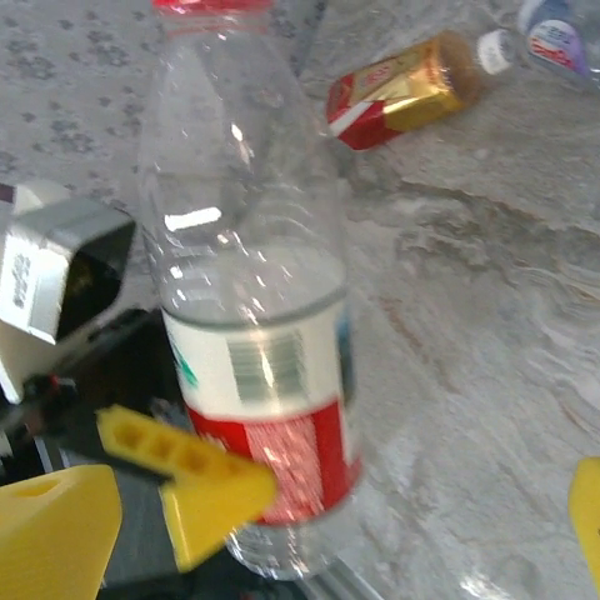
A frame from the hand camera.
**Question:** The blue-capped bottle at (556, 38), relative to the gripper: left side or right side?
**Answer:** right

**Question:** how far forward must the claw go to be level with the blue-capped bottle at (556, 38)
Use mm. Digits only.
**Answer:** 310

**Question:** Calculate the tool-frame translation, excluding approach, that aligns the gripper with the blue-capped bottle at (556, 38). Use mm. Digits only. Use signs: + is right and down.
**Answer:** [151, -94]

